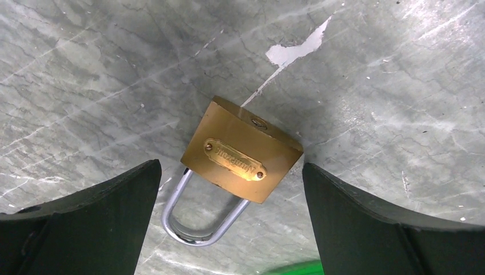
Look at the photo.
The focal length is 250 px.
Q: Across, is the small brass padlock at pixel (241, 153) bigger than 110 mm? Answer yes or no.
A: no
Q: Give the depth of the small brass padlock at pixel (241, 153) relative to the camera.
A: 135 mm
